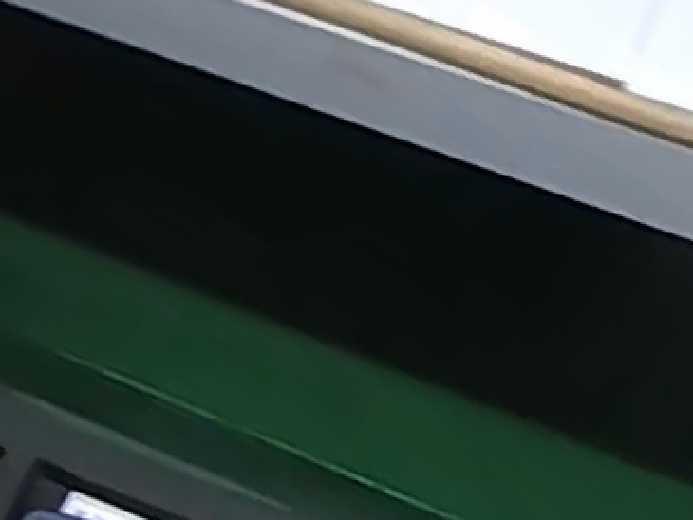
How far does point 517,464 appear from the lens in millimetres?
932

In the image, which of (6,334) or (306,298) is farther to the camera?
(306,298)

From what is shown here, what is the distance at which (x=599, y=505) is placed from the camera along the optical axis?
0.922 meters

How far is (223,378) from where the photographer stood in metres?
0.897

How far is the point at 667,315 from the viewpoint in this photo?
2.962 ft

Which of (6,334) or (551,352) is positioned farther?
(551,352)

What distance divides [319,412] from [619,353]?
0.231m

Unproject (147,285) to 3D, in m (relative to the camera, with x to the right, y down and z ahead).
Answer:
(-0.148, 0.019, 0.853)

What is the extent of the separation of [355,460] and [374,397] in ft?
0.173

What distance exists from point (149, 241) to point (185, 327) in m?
0.077

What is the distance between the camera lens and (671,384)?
910 millimetres

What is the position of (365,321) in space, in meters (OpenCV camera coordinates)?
(0.014, 0.048, 0.914)

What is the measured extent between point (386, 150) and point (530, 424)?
248 millimetres

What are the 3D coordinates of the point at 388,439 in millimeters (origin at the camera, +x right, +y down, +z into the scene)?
(33, 143, 930)

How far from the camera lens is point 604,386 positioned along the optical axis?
921mm

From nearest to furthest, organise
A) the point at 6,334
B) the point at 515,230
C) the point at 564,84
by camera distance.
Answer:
1. the point at 564,84
2. the point at 6,334
3. the point at 515,230

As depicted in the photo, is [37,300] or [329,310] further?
[329,310]

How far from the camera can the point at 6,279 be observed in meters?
0.801

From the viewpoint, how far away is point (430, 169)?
34.49 inches

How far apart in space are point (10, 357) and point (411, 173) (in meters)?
0.324

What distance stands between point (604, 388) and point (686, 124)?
1.541 ft

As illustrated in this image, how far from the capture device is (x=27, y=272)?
2.649 ft

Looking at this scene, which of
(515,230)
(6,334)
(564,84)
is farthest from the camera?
(515,230)
